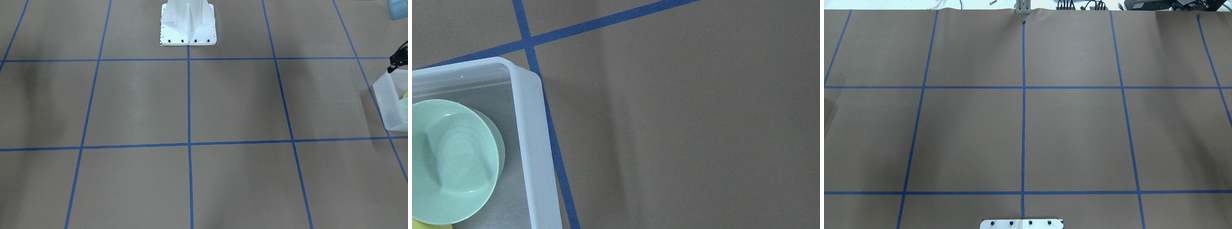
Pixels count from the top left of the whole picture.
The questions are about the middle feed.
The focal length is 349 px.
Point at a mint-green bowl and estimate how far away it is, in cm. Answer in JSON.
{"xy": [438, 161], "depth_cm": 37.5}
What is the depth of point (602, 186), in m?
0.37
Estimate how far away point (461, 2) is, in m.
0.37
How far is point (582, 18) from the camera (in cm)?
36.1
